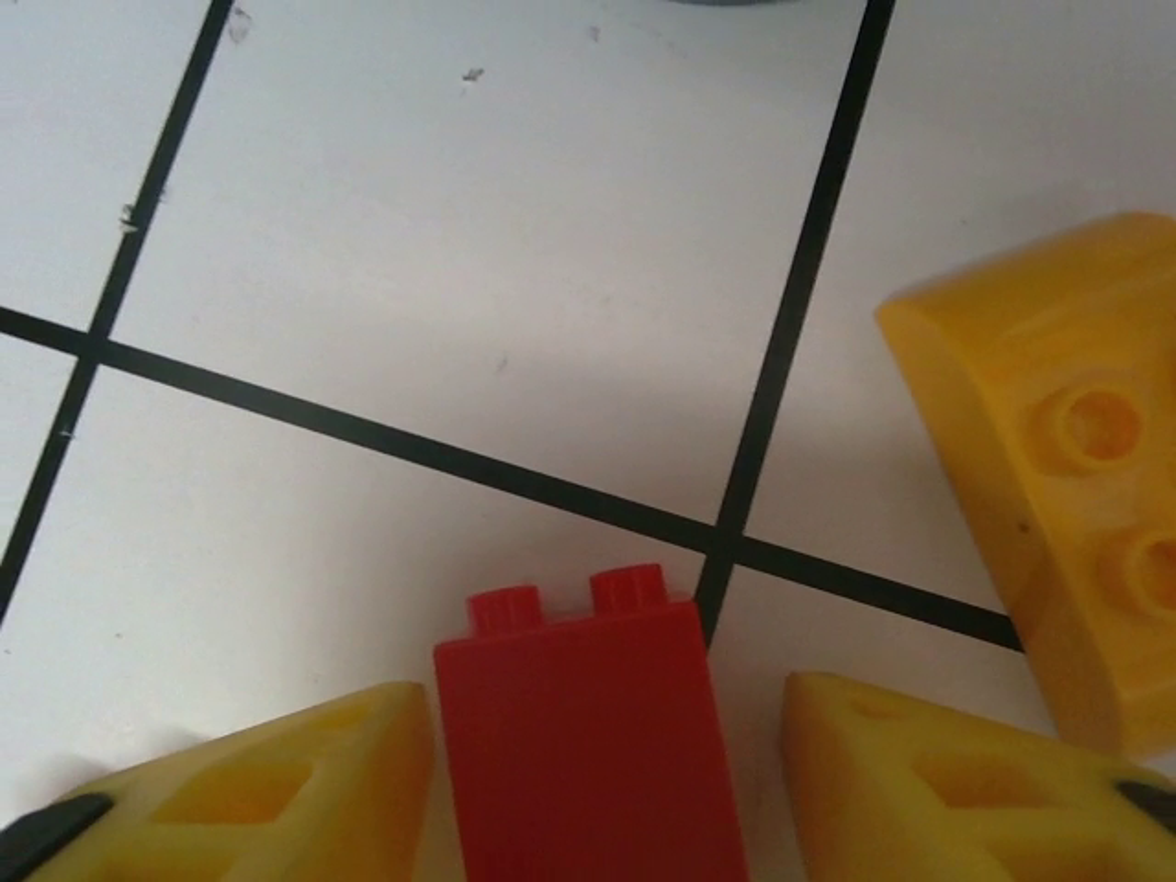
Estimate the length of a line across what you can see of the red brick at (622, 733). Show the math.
True size ≈ 3.1 cm
Edges: (449, 763), (717, 718)
Size in pixels = √((717 − 449)² + (763 − 718)²) = 272 px
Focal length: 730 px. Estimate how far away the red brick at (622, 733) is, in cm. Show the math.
Depth = focal length × true size / size in pixels = 730 × 3.1 / 272 = 8.3 cm
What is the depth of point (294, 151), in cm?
11.1
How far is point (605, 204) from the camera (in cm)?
10.5
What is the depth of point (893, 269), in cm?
10.0
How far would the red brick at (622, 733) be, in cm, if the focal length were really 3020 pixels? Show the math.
Depth = focal length × true size / size in pixels = 3020 × 3.1 / 272 = 34.4 cm
